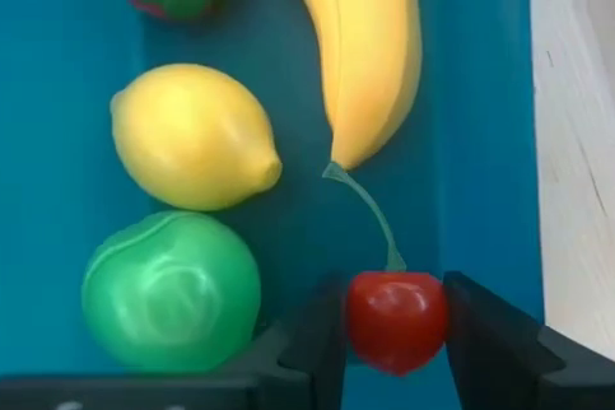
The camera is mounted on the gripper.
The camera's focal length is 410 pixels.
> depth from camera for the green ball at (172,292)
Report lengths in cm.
11
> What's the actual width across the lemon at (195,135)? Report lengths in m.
0.05
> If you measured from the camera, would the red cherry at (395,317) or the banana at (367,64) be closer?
red cherry
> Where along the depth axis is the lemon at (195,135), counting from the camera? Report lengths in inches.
4
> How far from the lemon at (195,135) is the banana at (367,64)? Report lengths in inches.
2
